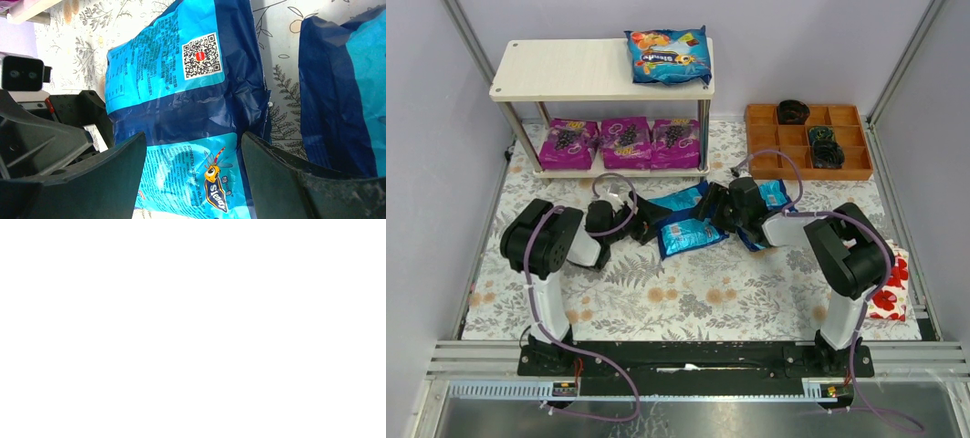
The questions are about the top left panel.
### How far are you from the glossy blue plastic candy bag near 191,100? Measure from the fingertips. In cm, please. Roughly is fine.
Close to 3 cm.

